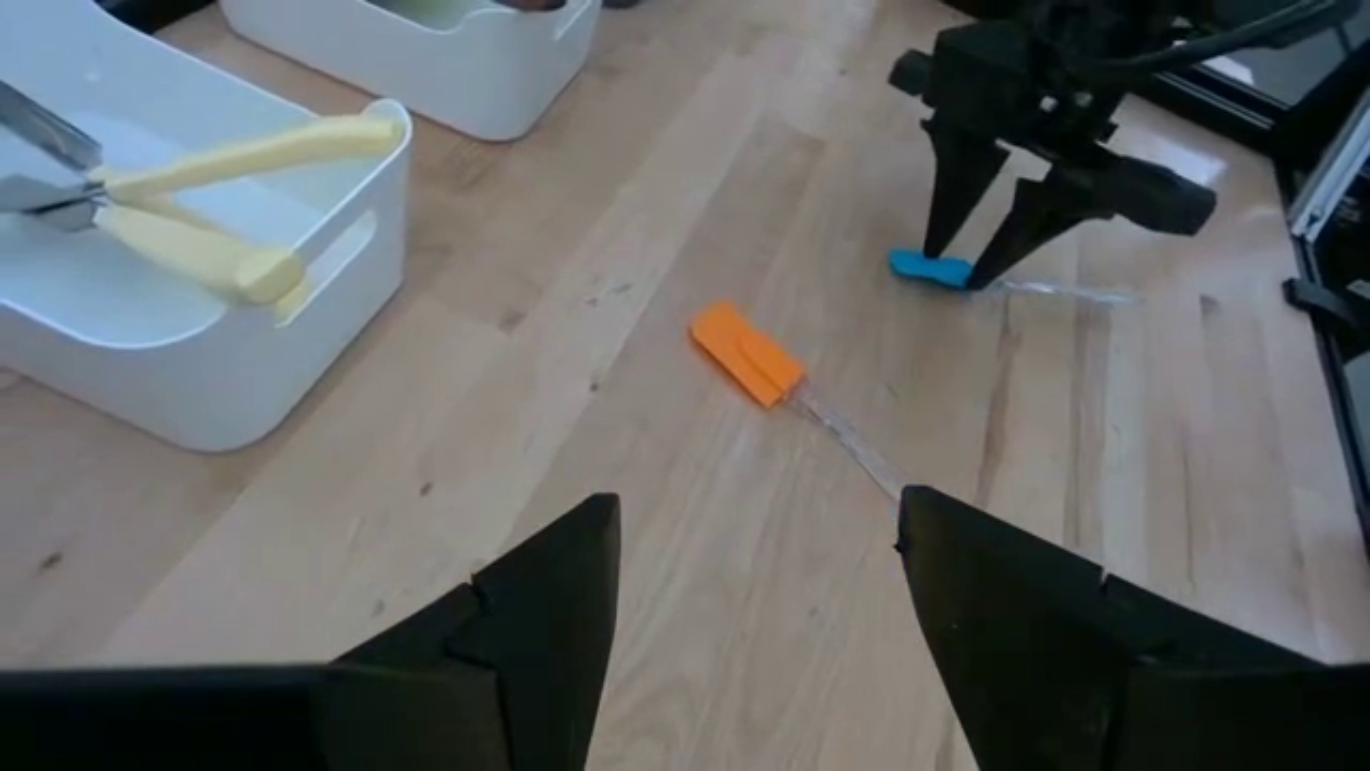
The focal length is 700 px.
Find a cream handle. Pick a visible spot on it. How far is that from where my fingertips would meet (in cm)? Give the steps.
Where the fingertips would meet: pixel (754, 514), depth ≈ 11.0 cm
Cream handle: pixel (354, 135), depth ≈ 24.8 cm
Ahead = object depth - fingertip depth = 24.8 - 11.0 = 13.8 cm
Right of the fingertips ≈ -13.1 cm
Down from the fingertips ≈ -11.2 cm
Distance = √(ahead² + right² + down²) = √(13.8² + (-13.1)² + (-11.2)²) = 22.1 cm
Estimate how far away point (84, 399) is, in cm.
24.5
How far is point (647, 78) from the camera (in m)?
0.450
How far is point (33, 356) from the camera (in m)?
0.224
